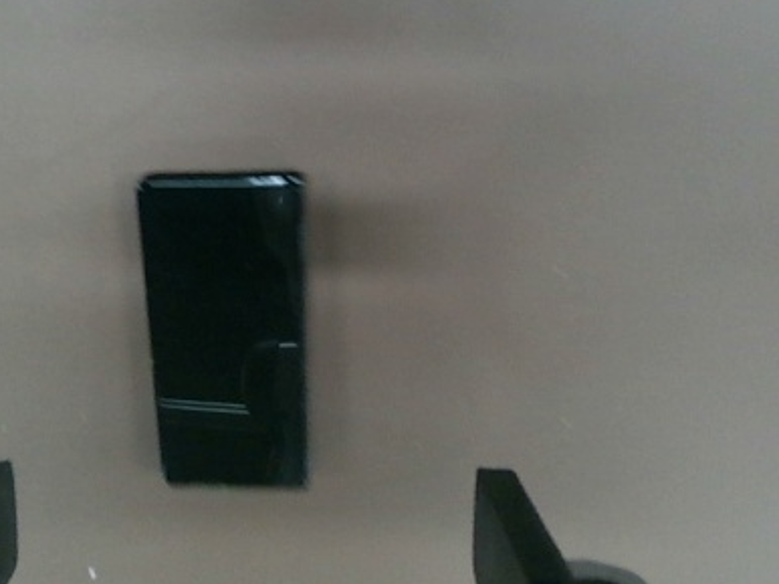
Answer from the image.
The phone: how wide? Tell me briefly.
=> 7.0 cm, roughly.
